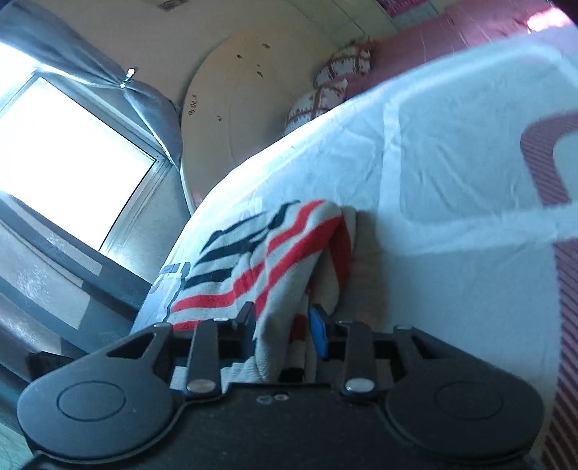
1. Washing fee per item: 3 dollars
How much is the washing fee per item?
3 dollars
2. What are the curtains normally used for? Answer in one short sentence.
They are used to block light and give privacy at a window.
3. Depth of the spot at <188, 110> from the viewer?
Around 110.9 centimetres
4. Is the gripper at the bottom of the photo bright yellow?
No, it's black.
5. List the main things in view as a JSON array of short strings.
["striped cloth", "bed sheet", "window", "curtains", "black gripper"]
